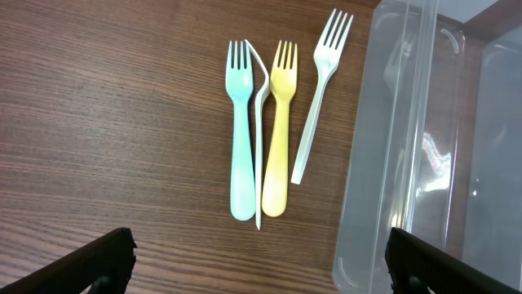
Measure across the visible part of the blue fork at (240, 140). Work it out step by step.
True size ≈ 15.1 cm
Edges: (239, 55), (242, 219)
Size in the image = sqrt((242 - 239)^2 + (219 - 55)^2) = 164 px
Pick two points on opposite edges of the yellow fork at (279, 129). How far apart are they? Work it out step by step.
True size ≈ 16.5 cm
Edges: (274, 216), (286, 41)
Size in the image = sqrt((286 - 274)^2 + (216 - 41)^2) = 175 px
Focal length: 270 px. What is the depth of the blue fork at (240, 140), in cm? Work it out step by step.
Distance from the camera = focal length * true size / size in the image = 270 * 15.1 / 164 = 24.9 cm
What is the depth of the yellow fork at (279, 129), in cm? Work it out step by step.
Distance from the camera = focal length * true size / size in the image = 270 * 16.5 / 175 = 25.5 cm
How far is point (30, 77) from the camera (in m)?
0.219
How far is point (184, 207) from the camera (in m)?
0.226
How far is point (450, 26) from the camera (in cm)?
28.9
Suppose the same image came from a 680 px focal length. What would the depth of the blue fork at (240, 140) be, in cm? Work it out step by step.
Distance from the camera = focal length * true size / size in the image = 680 * 15.1 / 164 = 62.6 cm
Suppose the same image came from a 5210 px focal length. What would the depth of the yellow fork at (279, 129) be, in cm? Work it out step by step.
Distance from the camera = focal length * true size / size in the image = 5210 * 16.5 / 175 = 491.2 cm
